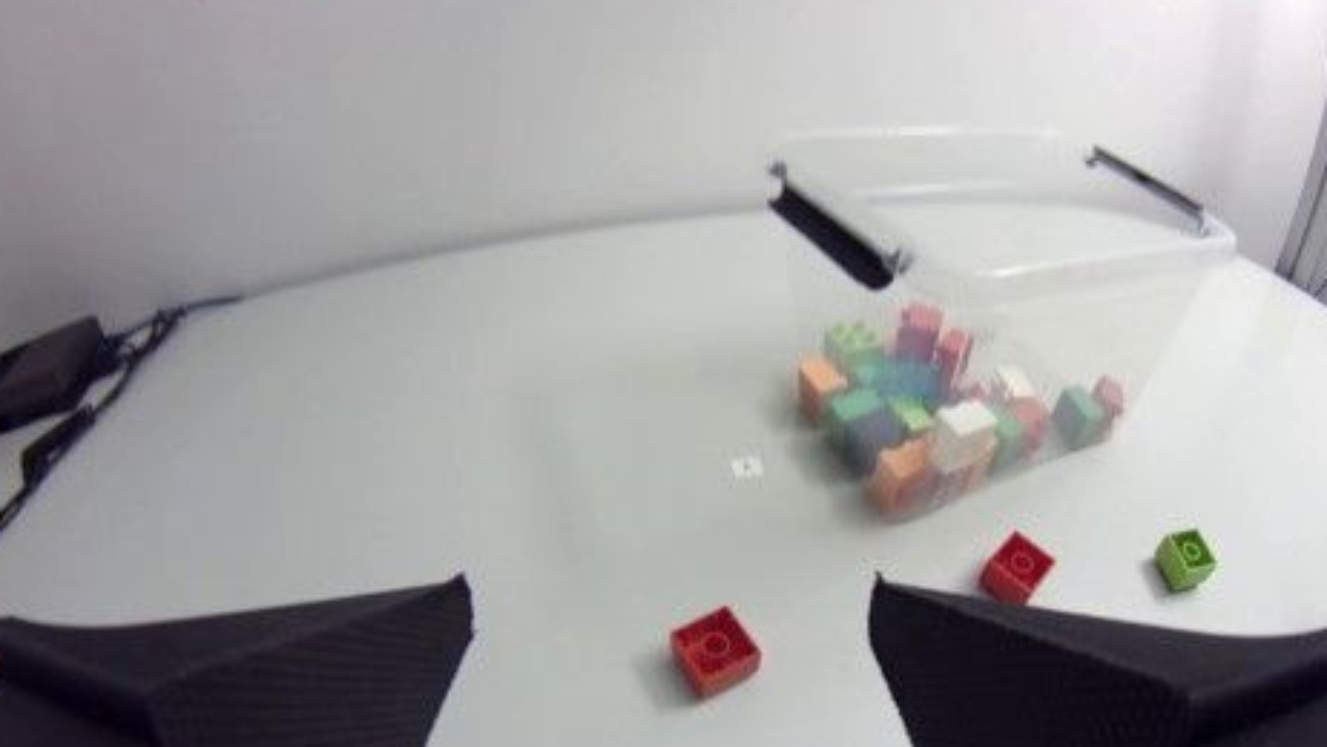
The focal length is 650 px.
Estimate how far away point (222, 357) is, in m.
0.54
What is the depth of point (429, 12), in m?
0.50
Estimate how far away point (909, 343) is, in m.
0.30
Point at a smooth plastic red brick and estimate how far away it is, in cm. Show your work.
Position in the image: (710, 645)
Edges: (682, 668), (749, 635)
Size in pixels = √((749 − 682)² + (668 − 635)²) = 75 px
Physical size ≈ 3.6 cm
Distance = focal length × physical size / size in pixels = 650 × 3.6 / 75 = 31.2 cm
